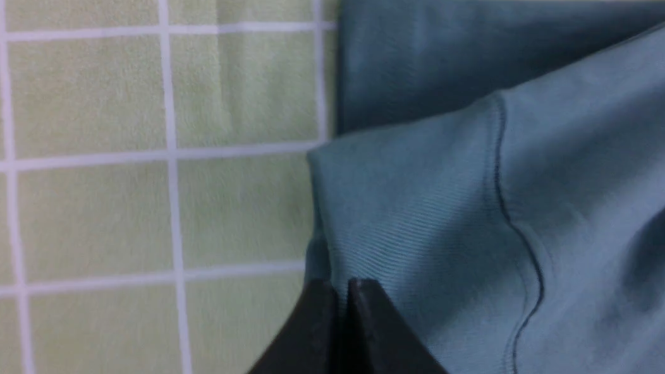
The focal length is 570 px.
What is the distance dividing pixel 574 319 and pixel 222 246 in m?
0.109

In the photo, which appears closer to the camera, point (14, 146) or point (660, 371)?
point (14, 146)

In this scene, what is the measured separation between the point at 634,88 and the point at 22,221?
186 millimetres

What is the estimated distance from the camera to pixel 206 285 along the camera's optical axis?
0.170 m

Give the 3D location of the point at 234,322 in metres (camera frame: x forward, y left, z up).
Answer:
(0.171, 0.029, -0.040)

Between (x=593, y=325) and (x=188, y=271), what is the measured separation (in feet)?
0.410

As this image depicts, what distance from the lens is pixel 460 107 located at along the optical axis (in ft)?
0.595

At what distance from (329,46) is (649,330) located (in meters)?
0.135

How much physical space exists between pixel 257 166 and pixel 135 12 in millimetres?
58

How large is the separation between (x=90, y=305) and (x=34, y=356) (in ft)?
0.069

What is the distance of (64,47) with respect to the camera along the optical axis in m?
0.167

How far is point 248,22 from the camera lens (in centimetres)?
17.3

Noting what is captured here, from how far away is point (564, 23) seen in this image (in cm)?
18.4

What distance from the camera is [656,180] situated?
16.9 cm

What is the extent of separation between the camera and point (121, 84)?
0.168 m

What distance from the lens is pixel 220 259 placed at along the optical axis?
171mm

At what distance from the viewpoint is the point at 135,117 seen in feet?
0.553

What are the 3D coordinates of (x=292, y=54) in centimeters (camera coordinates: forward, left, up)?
(17.4, 1.2, 4.1)

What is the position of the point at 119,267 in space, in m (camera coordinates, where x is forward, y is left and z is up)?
(0.168, 0.063, -0.024)
